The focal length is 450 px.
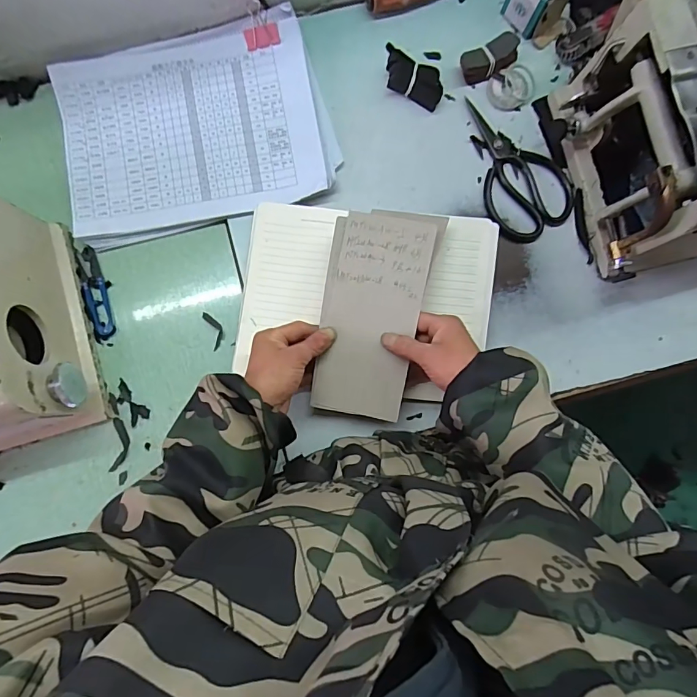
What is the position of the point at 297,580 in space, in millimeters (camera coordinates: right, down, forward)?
(-25, 115, 221)

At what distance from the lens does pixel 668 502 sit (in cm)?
128.8

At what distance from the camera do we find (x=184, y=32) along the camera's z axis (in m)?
0.542

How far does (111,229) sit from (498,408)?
0.470 m

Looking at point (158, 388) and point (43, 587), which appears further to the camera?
point (158, 388)

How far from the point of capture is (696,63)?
41.9 centimetres

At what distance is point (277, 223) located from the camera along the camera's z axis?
52.3 centimetres

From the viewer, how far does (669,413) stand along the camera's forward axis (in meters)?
1.273

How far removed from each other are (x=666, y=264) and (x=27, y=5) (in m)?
0.761

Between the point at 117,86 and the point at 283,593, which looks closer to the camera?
the point at 283,593

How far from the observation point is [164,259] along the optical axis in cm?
53.6

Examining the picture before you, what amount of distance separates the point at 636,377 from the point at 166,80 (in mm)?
661

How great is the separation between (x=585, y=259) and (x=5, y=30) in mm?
700

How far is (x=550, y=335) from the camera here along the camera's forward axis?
530mm

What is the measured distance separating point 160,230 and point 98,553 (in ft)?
1.221

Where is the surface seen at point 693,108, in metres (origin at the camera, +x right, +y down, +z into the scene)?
(0.319, -0.221, 0.413)

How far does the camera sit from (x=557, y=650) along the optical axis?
0.474ft

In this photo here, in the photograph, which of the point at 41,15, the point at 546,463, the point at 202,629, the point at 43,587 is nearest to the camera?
the point at 202,629

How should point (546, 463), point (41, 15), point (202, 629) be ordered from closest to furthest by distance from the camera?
point (202, 629) < point (546, 463) < point (41, 15)

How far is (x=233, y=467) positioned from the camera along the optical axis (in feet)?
1.215

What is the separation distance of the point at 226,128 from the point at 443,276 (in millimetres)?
310

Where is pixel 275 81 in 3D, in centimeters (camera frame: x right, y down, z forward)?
(-8.7, -31.9, 53.4)

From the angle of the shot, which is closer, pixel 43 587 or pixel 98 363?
pixel 43 587
